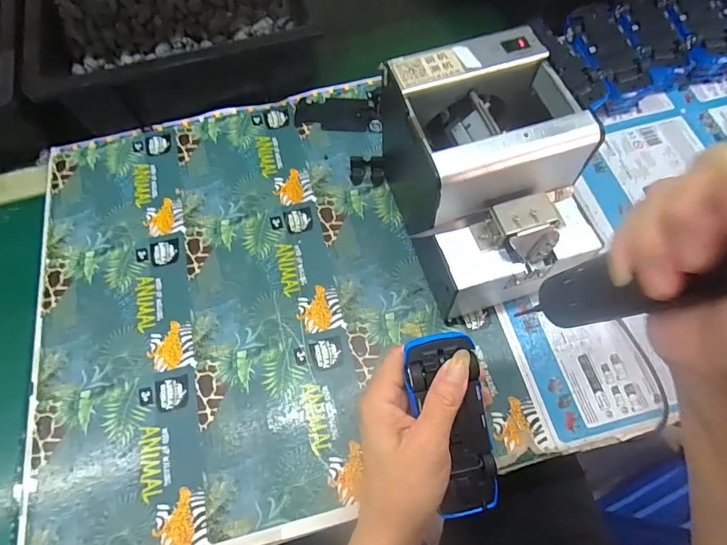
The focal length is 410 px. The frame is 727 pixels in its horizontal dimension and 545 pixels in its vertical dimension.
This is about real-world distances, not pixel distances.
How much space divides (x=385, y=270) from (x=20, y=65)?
1.396 ft

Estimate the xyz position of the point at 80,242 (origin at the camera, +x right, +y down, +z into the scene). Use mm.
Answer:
(-296, -31, 441)

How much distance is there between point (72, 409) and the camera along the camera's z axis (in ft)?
1.223

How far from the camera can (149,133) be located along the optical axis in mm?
494

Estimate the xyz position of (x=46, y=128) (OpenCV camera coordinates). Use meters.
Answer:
(-0.347, -0.158, 0.462)

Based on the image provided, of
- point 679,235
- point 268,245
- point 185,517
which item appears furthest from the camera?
point 268,245

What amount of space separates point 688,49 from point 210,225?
0.560 meters

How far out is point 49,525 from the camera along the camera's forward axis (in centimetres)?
33.7

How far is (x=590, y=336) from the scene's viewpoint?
14.53 inches

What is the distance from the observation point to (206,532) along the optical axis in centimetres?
32.7

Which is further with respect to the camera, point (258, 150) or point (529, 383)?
point (258, 150)

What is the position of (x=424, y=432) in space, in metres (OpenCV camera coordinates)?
(0.039, 0.102, 0.263)

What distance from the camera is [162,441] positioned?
1.176 ft

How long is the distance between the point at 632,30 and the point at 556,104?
0.898ft

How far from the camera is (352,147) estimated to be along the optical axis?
18.62 inches

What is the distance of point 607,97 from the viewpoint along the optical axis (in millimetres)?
444

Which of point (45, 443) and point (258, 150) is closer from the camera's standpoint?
point (45, 443)

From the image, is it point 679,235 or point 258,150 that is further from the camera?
point 258,150

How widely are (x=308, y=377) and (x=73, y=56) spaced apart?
1.500 feet

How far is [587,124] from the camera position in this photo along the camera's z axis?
0.936 feet

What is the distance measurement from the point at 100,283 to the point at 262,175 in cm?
19.6

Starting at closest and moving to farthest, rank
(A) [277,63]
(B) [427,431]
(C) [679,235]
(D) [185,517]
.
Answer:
(C) [679,235] → (B) [427,431] → (D) [185,517] → (A) [277,63]

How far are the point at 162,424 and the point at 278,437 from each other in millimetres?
104
